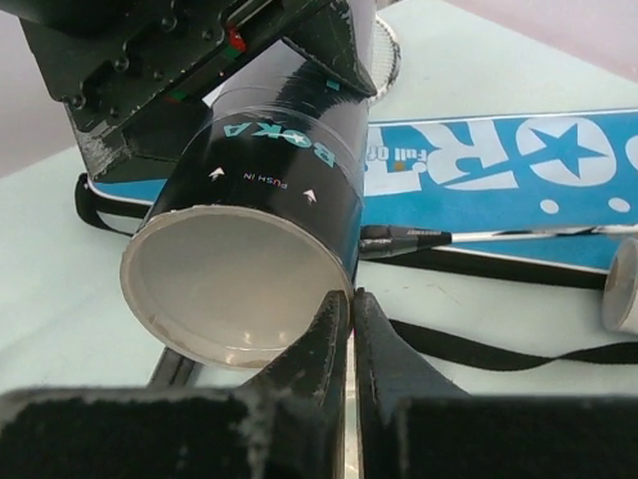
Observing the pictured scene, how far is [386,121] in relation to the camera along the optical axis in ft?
1.694

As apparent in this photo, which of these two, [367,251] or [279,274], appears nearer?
[279,274]

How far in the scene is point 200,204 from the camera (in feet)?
0.423

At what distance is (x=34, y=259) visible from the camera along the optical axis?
432mm

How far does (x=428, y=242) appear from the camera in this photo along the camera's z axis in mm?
379

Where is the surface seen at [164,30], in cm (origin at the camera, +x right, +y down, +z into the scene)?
(-4.3, -5.8, 14.4)

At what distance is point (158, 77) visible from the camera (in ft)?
0.501

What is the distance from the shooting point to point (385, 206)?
17.08 inches

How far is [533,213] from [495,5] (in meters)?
0.389

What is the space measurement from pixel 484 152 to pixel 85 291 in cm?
36.8

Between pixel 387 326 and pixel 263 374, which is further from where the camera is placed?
pixel 387 326

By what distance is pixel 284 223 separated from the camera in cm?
12.9

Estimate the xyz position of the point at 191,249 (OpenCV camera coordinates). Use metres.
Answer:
(-0.037, 0.003, 0.150)

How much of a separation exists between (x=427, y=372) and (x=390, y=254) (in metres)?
0.298

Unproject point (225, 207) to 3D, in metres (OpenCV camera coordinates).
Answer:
(-0.023, -0.008, 0.128)

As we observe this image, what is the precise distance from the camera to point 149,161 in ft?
0.617

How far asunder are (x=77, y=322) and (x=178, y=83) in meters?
0.294

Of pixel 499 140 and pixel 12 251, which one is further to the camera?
pixel 499 140

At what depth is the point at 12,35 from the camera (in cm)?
50.1

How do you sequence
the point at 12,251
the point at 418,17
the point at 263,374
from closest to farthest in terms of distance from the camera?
the point at 263,374, the point at 12,251, the point at 418,17

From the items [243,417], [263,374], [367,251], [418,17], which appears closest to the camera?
[243,417]

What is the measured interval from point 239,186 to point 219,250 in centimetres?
2.7

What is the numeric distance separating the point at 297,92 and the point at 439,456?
0.526ft
